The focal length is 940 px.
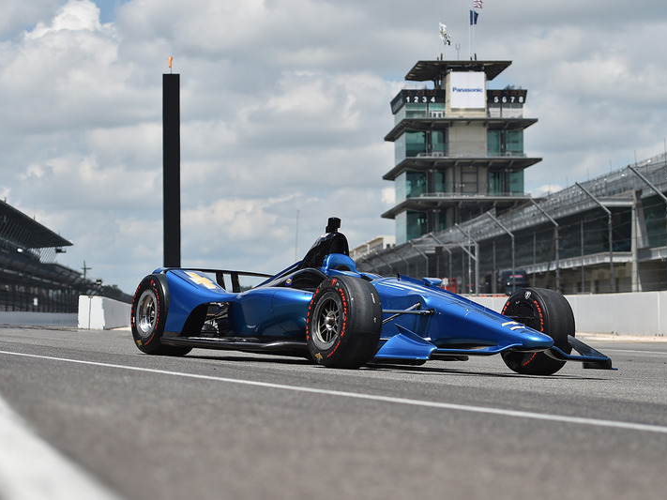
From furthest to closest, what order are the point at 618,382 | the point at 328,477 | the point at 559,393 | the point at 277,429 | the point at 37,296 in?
the point at 37,296 > the point at 618,382 > the point at 559,393 > the point at 277,429 > the point at 328,477

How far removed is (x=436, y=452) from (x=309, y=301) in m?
5.69

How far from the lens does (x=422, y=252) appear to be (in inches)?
1877

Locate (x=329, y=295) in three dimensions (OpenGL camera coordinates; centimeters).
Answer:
(-3, -41, -831)

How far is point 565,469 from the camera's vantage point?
10.2 ft

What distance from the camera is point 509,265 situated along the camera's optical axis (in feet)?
168

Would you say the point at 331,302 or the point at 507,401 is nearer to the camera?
the point at 507,401

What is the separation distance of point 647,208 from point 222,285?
31117 mm

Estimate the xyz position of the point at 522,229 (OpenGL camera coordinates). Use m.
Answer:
(9.52, 1.04, -47.48)

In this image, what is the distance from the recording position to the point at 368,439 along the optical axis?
11.6 ft

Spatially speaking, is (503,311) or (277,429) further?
(503,311)

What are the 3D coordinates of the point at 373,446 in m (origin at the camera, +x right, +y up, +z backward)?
(0.15, -0.71, -3.41)

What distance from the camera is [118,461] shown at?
292cm

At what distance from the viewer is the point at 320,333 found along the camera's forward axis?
27.8 feet

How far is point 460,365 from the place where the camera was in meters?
10.5

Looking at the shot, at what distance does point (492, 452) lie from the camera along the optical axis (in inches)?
132

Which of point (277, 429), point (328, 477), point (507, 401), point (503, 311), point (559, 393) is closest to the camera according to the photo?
point (328, 477)

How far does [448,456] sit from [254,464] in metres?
0.70

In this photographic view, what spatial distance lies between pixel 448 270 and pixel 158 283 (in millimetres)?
42123

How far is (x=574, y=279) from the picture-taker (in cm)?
4278

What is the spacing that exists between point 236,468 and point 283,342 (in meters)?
5.90

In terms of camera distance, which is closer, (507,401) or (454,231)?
(507,401)

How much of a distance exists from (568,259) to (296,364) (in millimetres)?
33062
